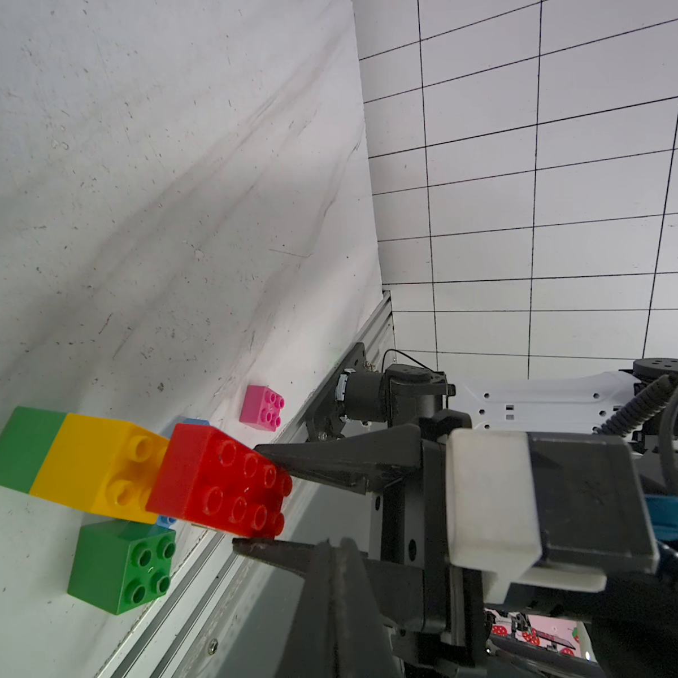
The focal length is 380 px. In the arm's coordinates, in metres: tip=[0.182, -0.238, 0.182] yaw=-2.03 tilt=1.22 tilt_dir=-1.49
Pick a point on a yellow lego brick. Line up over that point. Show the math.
Yellow lego brick: at (104, 460)
Spot straight below the gripper: (60, 498)
Error right in the picture: about 0.009 m
Error up in the picture: about 0.012 m
Picture right, in the arm's axes = (cos(yaw), sin(yaw)) = (cos(-2.03), sin(-2.03)) = (-0.443, -0.896)
Picture up, in the arm's axes = (-sin(yaw), cos(yaw)) = (0.896, -0.443)
Move = error right * picture right + error up * picture up = 0.009 * (-0.443, -0.896) + 0.012 * (0.896, -0.443) = (0.007, -0.013) m
New position = tip + move = (0.182, -0.238) + (0.007, -0.013) = (0.189, -0.251) m
Length of the move = sqrt(0.007^2 + (-0.013)^2) = 0.015 m
Lined up already (within 0.02 m)? 0.015 < 0.02, so yes
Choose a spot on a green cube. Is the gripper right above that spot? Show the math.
Green cube: at (118, 577)
Spot straight below the gripper: (60, 498)
Error right in the picture: about 0.047 m
Error up in the picture: about -0.054 m
Picture right, in the arm's axes = (cos(yaw), sin(yaw)) = (cos(-2.03), sin(-2.03)) = (-0.443, -0.896)
Picture up, in the arm's axes = (-sin(yaw), cos(yaw)) = (0.896, -0.443)
Move = error right * picture right + error up * picture up = 0.047 * (-0.443, -0.896) + (-0.054) * (0.896, -0.443) = (-0.069, -0.018) m
New position = tip + move = (0.182, -0.238) + (-0.069, -0.018) = (0.113, -0.256) m
Length of the move = sqrt((-0.069)^2 + (-0.018)^2) = 0.071 m
Lined up (within 0.02 m)? 0.071 >= 0.02, so no
